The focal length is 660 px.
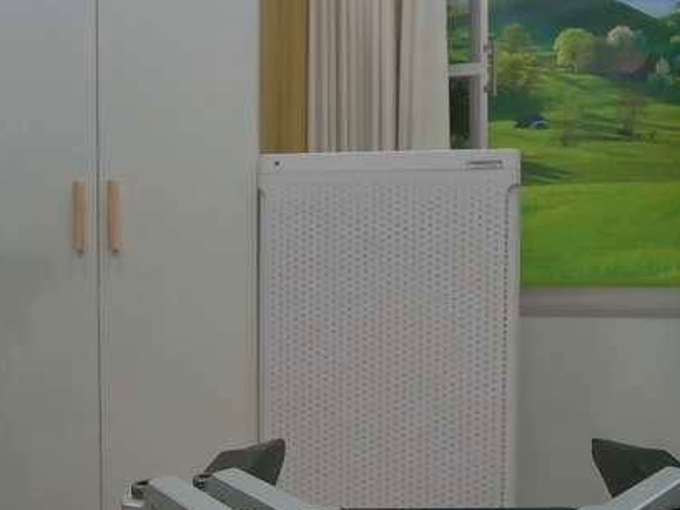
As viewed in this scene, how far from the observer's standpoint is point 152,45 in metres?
1.560

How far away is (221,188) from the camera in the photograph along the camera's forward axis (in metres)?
1.506

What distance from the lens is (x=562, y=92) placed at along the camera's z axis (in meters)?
1.789

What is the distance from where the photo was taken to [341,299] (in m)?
1.383

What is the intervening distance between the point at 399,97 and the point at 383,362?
0.768 m

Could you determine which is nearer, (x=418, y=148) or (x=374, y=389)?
(x=374, y=389)

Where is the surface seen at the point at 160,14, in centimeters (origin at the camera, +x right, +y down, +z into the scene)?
(-40.1, -54.1, 155.7)

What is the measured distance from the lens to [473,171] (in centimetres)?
132.6

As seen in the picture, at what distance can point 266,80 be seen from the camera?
5.045 feet

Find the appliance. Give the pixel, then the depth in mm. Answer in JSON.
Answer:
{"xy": [388, 329], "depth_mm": 1355}

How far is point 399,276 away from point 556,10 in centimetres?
97.2

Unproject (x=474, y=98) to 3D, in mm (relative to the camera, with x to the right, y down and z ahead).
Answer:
(383, -441, 1855)

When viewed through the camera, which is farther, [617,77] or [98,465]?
[617,77]

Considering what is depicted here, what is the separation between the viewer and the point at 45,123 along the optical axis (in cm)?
162.5

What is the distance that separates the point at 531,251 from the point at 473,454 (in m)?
0.704

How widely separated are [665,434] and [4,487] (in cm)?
171.6

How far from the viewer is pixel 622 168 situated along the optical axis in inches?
68.39

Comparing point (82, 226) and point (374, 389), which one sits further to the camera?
point (82, 226)
